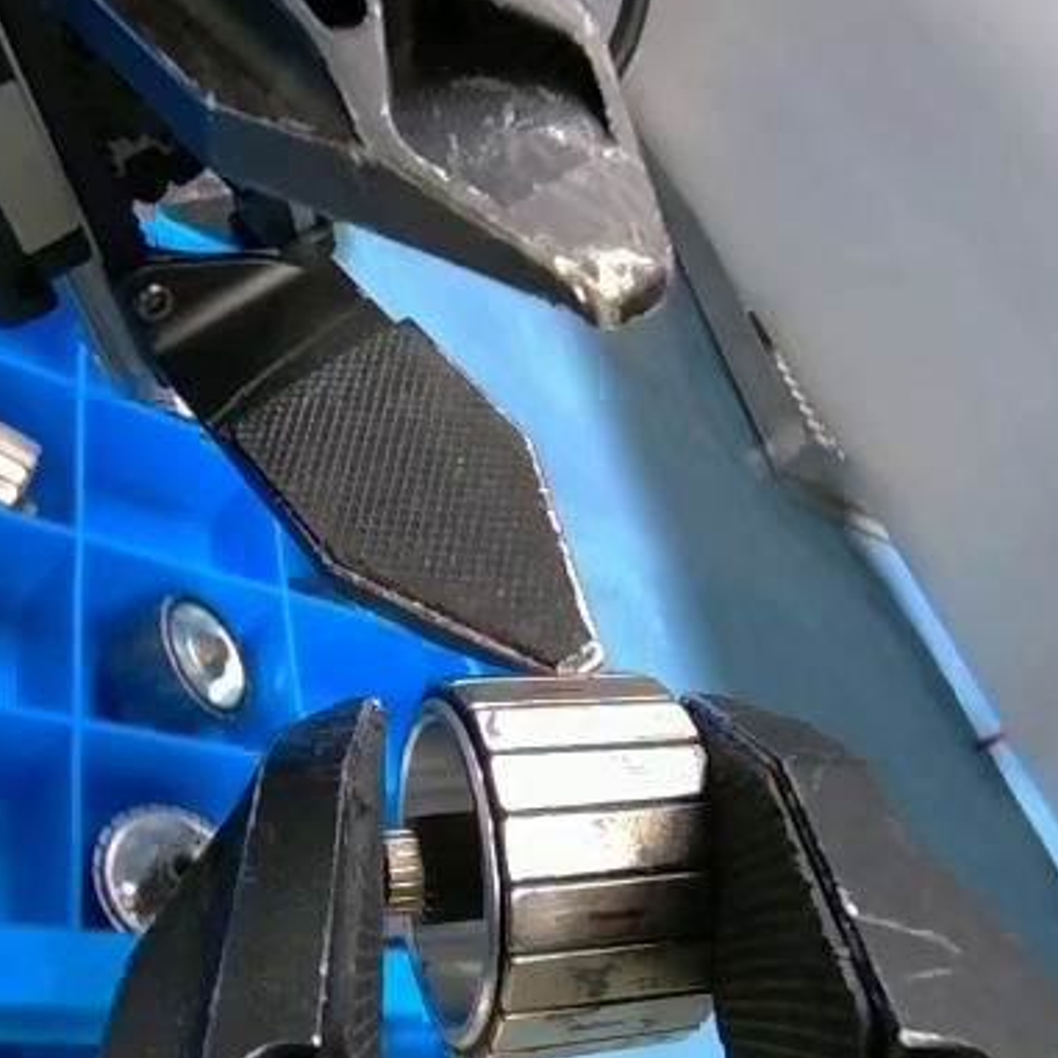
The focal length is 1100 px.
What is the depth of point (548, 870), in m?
0.083
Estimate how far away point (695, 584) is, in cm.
51.7
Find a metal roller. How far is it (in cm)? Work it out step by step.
Position in the image: (553, 831)
Endpoints: (538, 679), (565, 1052)
Span in the image = sqrt((565 - 538)**2 + (1052 - 679)**2) = 374 px
Physical span ~ 3.1 cm
Depth = focal length * physical span / span in the image = 1100 * 3.1 / 374 = 9.1 cm
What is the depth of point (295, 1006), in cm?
6.2
